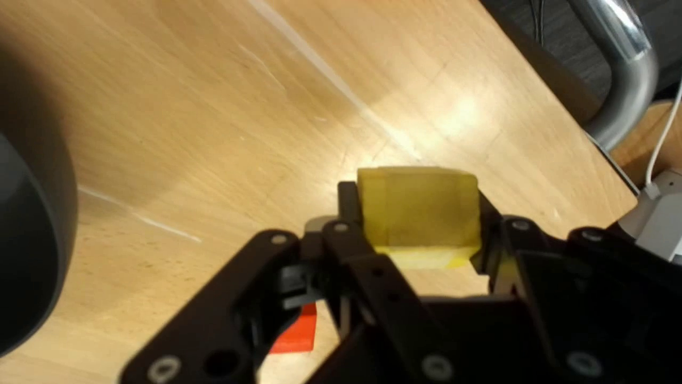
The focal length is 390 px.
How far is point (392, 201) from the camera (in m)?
0.137
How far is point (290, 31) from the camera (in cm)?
17.0
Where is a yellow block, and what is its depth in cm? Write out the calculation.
Pixel: (418, 205)
Opposite edges: (362, 219), (480, 215)
Span in pixels = √((480 − 362)² + (219 − 215)²) = 118 px
True span ≈ 4.2 cm
Depth = focal length × true span ÷ span in pixels = 390 × 4.2 ÷ 118 = 13.9 cm
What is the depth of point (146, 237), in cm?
21.8
